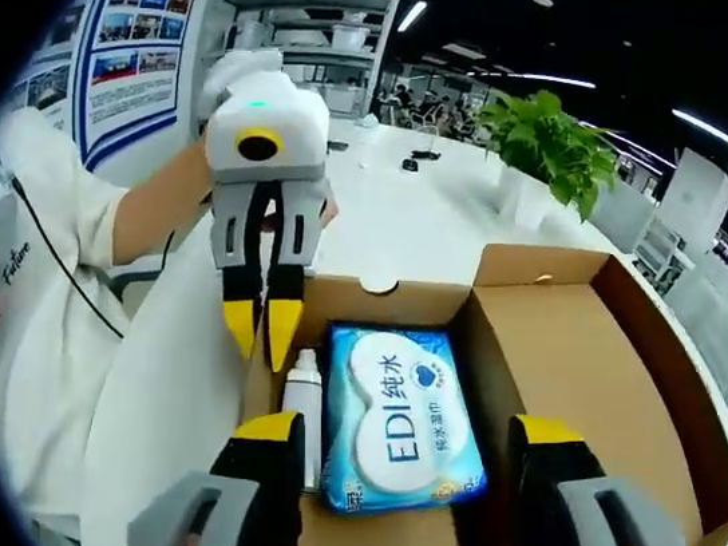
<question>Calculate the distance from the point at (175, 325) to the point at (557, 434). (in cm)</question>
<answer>33.5 cm</answer>
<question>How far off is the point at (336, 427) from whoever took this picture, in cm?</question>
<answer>15.9 cm</answer>
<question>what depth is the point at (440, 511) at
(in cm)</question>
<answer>14.6 cm</answer>
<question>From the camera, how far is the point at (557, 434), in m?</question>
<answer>0.069 m</answer>
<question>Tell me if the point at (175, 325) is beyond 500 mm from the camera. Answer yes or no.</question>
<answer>no</answer>
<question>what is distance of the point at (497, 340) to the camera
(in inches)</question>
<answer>7.2 in</answer>
